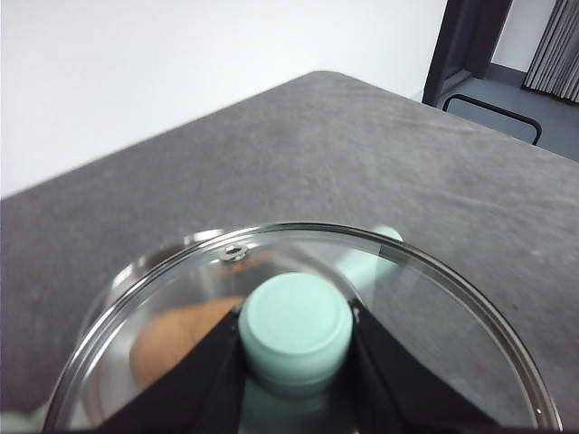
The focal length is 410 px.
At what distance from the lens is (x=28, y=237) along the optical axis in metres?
0.453

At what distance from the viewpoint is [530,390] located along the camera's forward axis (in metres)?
0.134

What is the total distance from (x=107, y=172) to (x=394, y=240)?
477 millimetres

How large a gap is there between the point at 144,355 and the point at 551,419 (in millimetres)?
140

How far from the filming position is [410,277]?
175 mm

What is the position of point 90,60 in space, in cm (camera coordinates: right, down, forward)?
(-25.3, -19.4, 50.9)

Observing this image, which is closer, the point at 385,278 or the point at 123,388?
the point at 123,388

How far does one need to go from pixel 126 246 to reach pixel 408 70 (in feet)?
3.491

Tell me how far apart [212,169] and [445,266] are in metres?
0.450

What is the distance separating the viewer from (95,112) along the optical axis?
543mm

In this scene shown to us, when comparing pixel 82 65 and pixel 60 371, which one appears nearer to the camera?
pixel 60 371

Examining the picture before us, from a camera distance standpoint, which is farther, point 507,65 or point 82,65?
point 507,65

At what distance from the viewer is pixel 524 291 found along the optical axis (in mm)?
450

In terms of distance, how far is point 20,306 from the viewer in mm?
386

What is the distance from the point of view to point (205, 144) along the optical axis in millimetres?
623

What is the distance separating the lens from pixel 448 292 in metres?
0.166

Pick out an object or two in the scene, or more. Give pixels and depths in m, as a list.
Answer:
- lid (434, 326): 0.161 m
- potato (173, 342): 0.165 m

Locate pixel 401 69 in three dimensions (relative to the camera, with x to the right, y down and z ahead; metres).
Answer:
(0.307, -0.435, 1.208)
